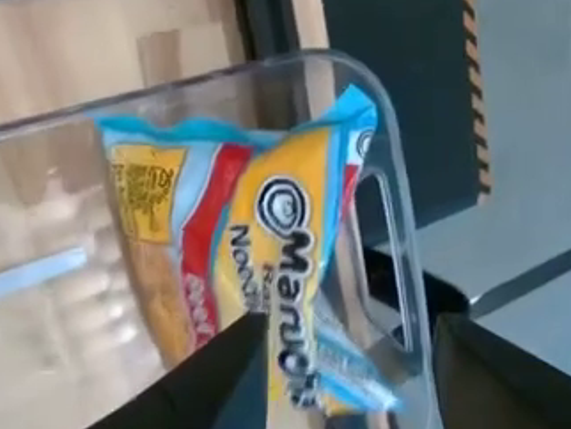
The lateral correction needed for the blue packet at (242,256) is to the left.
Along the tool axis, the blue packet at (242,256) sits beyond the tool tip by 0.096 m.
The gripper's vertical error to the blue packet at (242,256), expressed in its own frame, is 0.022 m down.
